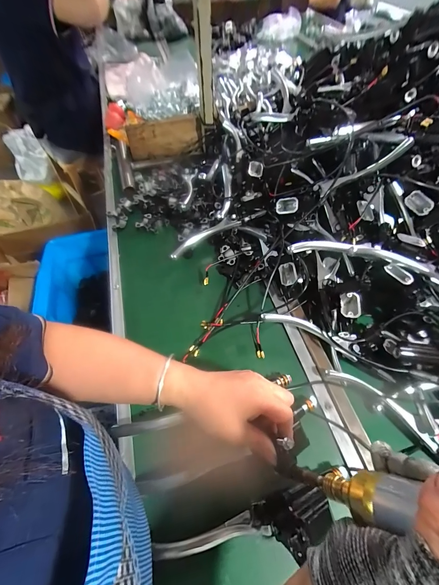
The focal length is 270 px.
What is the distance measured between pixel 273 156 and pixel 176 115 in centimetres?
32.4

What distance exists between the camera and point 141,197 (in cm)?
59.3

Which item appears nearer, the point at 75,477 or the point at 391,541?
the point at 391,541

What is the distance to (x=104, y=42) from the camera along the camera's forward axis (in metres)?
1.54

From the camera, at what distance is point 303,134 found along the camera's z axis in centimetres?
45.3

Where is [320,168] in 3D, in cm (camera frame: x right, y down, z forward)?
(18.7, -23.1, 49.6)

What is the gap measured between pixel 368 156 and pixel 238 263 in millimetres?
275

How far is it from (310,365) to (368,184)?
29.4 cm

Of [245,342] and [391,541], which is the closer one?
[391,541]

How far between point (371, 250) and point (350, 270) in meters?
0.06

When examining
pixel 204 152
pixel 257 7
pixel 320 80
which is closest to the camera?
pixel 320 80

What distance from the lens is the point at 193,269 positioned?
0.49m

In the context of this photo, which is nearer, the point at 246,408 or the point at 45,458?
the point at 45,458

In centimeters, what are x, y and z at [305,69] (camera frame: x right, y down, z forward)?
(17.5, -45.6, 54.8)

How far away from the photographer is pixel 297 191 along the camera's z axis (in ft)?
1.52

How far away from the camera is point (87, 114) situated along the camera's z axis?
1097 mm

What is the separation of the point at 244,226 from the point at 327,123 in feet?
0.68

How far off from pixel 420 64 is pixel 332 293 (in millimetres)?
376

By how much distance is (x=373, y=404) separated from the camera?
1.146 ft

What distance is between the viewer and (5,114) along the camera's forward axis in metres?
1.89

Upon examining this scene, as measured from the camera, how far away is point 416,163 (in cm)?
39.0

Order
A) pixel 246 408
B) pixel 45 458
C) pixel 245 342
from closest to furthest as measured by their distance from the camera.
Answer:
pixel 45 458, pixel 246 408, pixel 245 342

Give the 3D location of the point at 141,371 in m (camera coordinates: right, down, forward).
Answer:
(-0.084, 0.085, 0.289)
